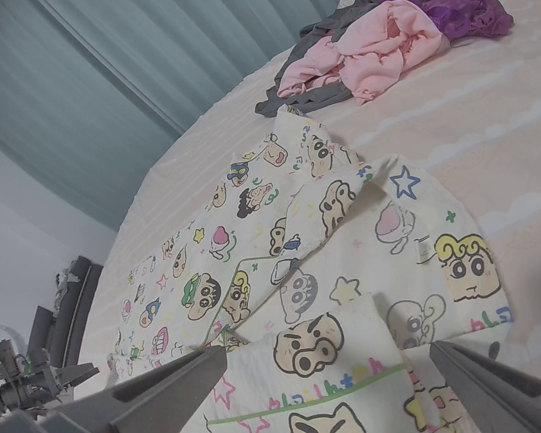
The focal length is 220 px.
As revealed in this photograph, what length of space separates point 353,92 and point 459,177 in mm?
208

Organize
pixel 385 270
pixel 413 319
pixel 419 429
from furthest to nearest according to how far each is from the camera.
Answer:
pixel 385 270, pixel 413 319, pixel 419 429

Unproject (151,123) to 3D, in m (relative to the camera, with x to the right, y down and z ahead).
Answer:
(-0.915, -0.694, 1.587)

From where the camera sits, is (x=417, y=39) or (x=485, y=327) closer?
(x=485, y=327)

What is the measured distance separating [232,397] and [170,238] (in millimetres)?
343

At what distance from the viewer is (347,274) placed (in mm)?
153

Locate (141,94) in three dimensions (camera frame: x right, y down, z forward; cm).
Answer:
(-94.2, -85.9, 143.1)

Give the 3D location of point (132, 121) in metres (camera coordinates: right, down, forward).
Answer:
(-1.068, -0.713, 1.558)

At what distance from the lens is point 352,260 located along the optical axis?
0.158 meters

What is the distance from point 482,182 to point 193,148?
857mm

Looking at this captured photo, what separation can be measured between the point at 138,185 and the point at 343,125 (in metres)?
2.130

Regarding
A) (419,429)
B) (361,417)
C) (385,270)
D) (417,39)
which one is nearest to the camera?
(419,429)

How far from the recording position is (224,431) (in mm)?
133

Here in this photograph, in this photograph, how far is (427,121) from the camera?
0.180m

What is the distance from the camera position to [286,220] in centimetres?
22.9

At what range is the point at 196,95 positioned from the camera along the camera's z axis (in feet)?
4.803

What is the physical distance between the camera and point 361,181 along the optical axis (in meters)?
0.157

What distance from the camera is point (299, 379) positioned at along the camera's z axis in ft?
0.369

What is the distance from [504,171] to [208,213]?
364mm

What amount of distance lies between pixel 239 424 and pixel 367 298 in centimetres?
13.5

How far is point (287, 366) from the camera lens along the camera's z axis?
0.121 m

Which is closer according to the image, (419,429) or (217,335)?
(419,429)

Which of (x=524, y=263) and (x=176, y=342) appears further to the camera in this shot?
(x=176, y=342)
